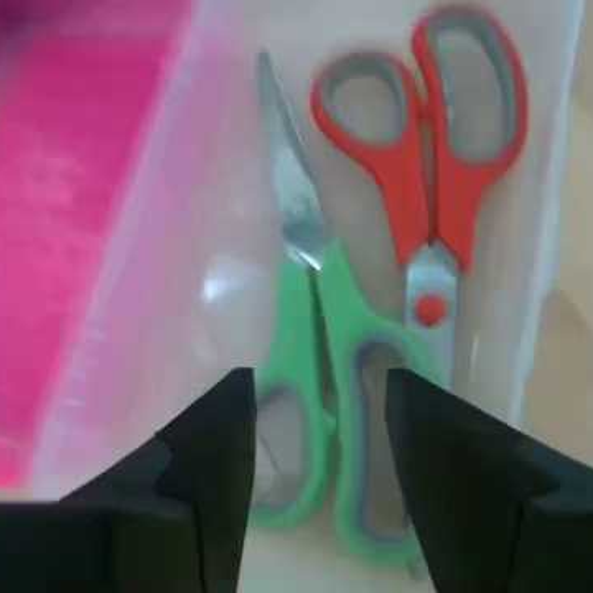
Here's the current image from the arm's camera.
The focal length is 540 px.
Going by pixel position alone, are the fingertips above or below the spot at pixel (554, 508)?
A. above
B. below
A
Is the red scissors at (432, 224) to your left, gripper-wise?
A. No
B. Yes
A
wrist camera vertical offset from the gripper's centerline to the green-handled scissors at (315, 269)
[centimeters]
Up 0.6 centimeters
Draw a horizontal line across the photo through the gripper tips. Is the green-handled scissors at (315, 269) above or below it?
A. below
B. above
B
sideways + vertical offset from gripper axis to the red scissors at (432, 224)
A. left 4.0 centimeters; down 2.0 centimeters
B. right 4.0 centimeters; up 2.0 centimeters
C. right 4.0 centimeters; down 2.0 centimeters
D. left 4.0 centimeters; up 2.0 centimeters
B
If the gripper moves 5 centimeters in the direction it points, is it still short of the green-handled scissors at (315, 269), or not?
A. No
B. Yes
B
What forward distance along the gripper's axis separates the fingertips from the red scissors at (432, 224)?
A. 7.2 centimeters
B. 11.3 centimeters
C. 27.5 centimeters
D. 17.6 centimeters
A
